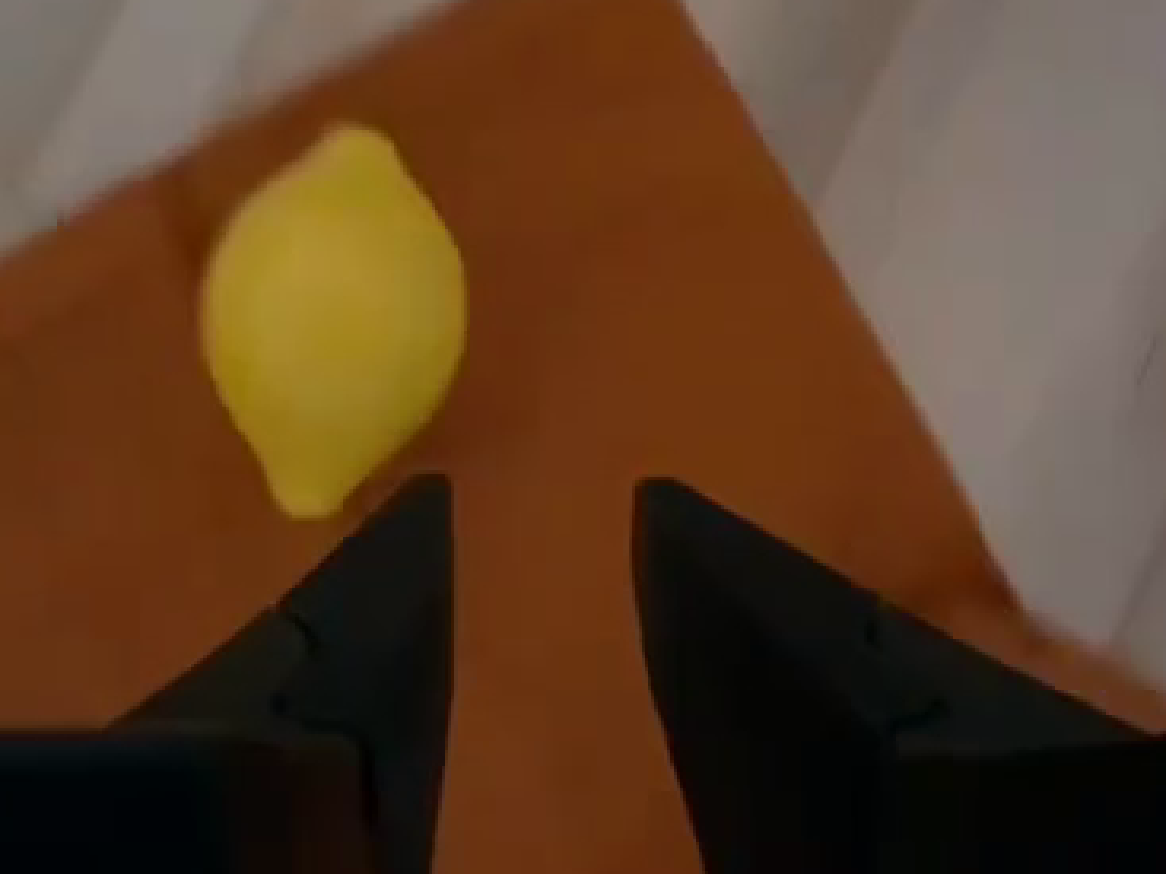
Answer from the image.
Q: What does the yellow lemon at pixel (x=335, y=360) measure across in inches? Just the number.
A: 1.8
